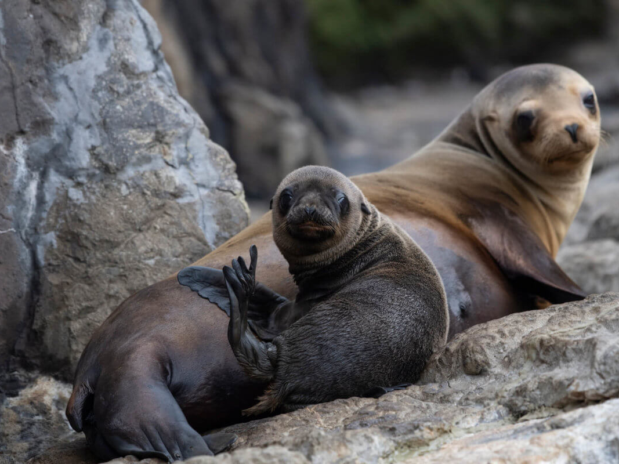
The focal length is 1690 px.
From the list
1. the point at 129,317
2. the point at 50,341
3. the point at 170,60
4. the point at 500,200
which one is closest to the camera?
the point at 129,317

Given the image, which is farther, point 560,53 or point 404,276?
point 560,53

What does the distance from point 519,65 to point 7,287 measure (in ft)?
111

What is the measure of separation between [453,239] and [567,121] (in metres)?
1.53

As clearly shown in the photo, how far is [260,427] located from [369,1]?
42.7 m

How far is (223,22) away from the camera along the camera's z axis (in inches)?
1181

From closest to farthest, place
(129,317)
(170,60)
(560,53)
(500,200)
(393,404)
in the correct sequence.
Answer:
(393,404) < (129,317) < (500,200) < (170,60) < (560,53)

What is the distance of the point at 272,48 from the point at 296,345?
89.9 ft

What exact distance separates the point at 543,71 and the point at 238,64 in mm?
20736

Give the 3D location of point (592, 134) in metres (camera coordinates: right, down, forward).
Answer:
(1.59, -0.55, 9.49)

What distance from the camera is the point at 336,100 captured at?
44.2 meters

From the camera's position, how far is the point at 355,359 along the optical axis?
6108 millimetres

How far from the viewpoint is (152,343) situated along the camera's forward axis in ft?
21.4

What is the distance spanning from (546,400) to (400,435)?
472mm

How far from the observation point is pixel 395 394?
5920 millimetres

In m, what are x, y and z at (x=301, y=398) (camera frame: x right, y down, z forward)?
(-0.03, 0.61, 6.18)

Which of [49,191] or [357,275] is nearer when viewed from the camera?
[357,275]

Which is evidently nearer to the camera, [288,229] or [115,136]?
[288,229]

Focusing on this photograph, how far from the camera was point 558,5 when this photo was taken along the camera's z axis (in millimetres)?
39363

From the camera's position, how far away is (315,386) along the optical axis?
6137 millimetres

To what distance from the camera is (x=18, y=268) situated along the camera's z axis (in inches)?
313

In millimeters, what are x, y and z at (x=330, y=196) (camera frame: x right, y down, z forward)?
(87, -142, 6820)

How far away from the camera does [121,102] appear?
8.83 m
